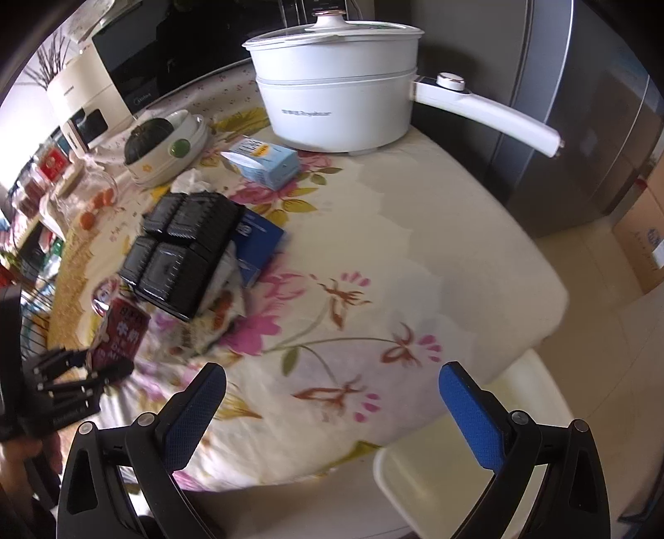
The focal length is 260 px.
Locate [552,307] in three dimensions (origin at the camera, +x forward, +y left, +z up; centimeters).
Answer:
(19.1, -22.5, -1.6)

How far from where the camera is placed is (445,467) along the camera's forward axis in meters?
0.258

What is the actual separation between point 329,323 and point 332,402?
0.066 m

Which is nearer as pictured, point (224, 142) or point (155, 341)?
point (155, 341)

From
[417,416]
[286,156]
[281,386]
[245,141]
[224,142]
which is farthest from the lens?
[224,142]

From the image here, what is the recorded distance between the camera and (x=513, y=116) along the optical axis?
19.2cm

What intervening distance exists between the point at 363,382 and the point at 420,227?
0.163 meters

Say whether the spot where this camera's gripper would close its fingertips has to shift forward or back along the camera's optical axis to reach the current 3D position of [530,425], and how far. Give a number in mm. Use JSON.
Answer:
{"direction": "back", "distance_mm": 72}

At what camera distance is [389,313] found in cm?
21.2

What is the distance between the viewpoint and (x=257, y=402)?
0.621 ft

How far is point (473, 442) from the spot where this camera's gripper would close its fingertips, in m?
0.079

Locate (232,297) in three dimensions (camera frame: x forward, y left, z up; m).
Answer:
(0.215, 0.090, -0.006)

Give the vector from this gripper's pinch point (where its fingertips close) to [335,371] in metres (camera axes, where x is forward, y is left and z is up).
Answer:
(0.066, 0.000, -0.026)

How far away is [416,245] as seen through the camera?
23.8cm

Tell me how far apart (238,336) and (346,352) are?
0.097m

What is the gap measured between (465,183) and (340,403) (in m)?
0.287

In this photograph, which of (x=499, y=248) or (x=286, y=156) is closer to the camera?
(x=499, y=248)

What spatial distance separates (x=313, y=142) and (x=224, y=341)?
25.8cm

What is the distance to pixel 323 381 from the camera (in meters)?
0.192

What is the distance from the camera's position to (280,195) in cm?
28.7

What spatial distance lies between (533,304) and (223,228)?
0.990 ft

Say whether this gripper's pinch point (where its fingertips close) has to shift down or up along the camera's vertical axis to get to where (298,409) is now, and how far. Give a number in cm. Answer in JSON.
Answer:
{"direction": "down", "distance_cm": 5.6}

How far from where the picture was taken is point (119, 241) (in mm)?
305

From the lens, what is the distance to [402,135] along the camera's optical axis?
30.7cm

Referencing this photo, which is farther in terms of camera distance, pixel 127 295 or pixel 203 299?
pixel 127 295

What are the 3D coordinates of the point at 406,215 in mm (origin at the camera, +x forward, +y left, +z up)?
(256, -78, 81)

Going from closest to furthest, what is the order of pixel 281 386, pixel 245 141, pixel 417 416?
pixel 417 416, pixel 281 386, pixel 245 141
